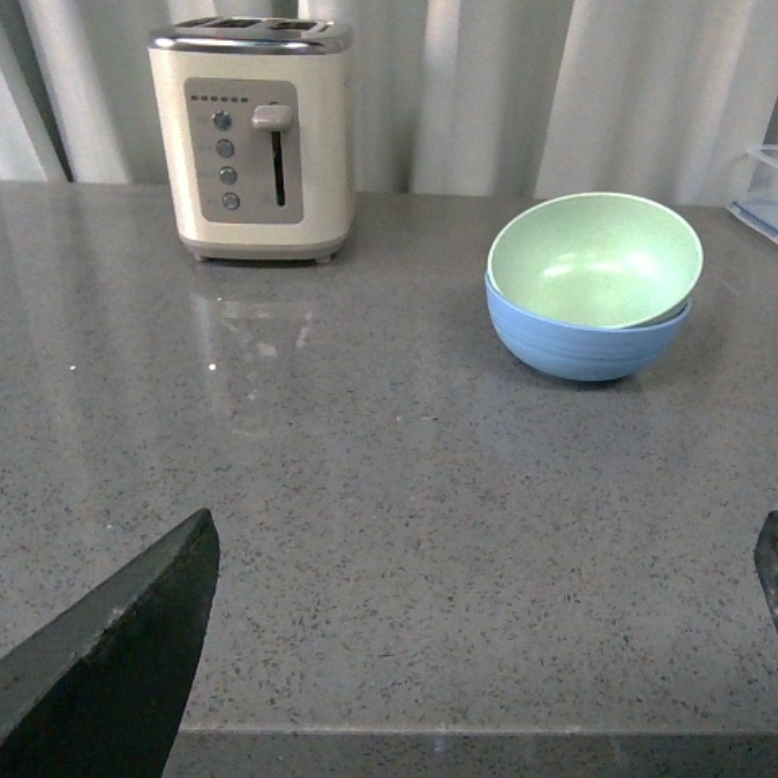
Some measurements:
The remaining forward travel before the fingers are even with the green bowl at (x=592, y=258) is 36.9 cm.
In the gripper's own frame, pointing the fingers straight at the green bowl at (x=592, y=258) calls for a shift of 11.3 cm to the right and 7.4 cm down.
